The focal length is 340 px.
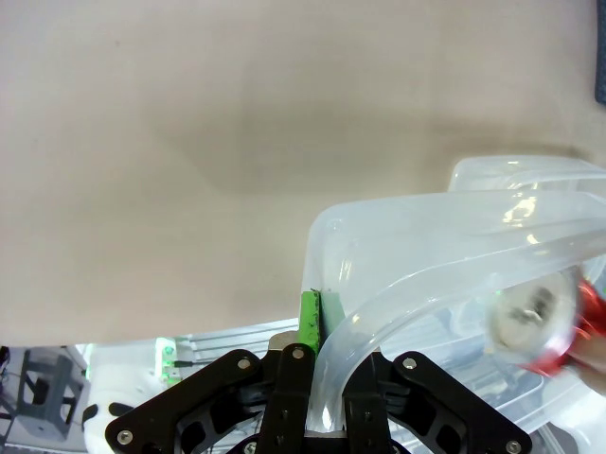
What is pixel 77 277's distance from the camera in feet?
1.07

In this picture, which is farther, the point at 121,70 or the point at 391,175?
the point at 391,175

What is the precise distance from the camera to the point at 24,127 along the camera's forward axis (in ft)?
0.77

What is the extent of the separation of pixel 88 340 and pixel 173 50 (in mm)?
370

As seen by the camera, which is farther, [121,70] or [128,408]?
[128,408]

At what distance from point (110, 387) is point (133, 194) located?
338 mm

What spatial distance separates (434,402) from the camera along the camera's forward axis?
8.9 centimetres

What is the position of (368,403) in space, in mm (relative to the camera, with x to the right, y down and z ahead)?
(18, 48, 87)

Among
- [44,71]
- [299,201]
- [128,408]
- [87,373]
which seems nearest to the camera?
[44,71]

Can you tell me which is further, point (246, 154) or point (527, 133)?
point (527, 133)

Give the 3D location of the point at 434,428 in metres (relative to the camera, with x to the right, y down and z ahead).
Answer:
(0.041, 0.062, 0.090)

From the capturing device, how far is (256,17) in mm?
241

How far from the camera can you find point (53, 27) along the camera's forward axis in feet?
0.65

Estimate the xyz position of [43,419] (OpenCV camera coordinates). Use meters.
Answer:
(-1.362, 0.983, 1.223)

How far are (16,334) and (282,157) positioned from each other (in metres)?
0.44

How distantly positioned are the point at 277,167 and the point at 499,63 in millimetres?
269

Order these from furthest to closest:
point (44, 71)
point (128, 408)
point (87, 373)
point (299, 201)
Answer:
point (87, 373), point (128, 408), point (299, 201), point (44, 71)

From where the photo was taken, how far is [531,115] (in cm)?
34.4

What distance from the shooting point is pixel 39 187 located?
267 millimetres

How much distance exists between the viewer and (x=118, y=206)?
0.984 feet

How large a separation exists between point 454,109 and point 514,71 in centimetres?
9.9

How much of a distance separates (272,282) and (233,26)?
269 mm

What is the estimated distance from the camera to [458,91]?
0.31 m
